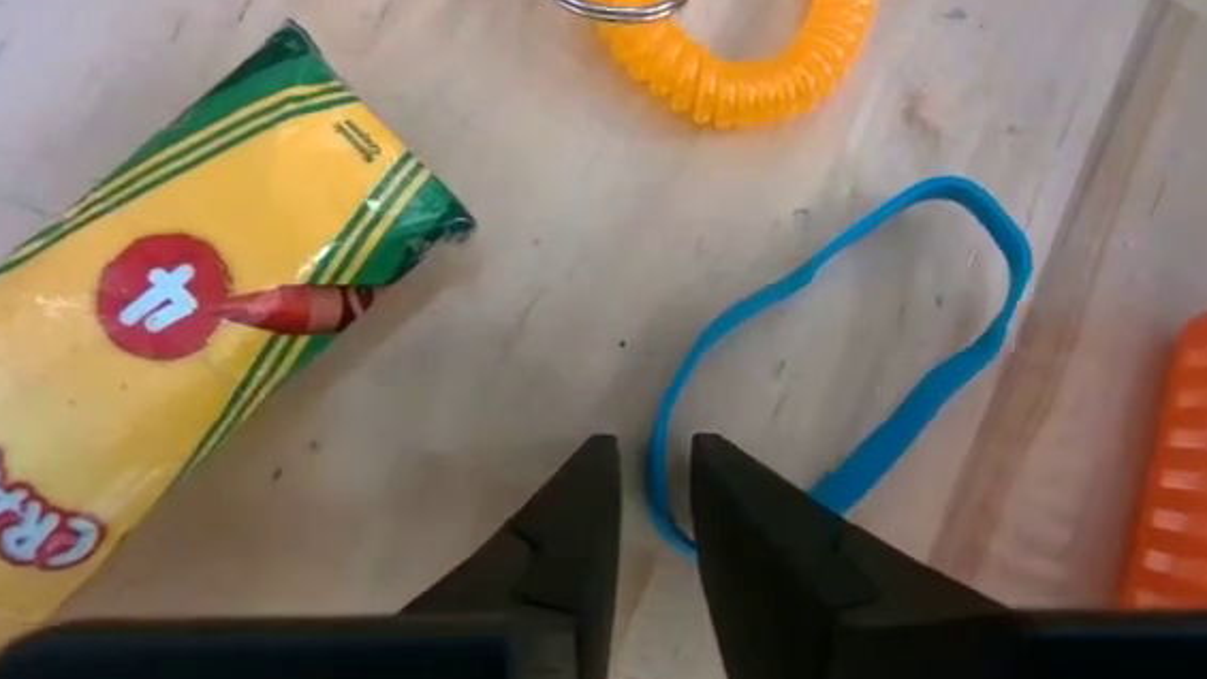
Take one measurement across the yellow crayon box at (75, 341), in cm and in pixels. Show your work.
True size ≈ 3.0 cm
Edges: (3, 265), (191, 463)
Apparent size = √((191 − 3)² + (463 − 265)²) = 273 px
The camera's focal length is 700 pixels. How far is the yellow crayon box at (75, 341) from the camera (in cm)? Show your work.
Depth = focal length × true size / apparent size = 700 × 3.0 / 273 = 7.7 cm
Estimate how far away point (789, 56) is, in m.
0.113
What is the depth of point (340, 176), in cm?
8.6
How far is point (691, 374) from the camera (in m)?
0.114
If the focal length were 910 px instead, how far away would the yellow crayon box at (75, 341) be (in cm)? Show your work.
Depth = focal length × true size / apparent size = 910 × 3.0 / 273 = 10.0 cm
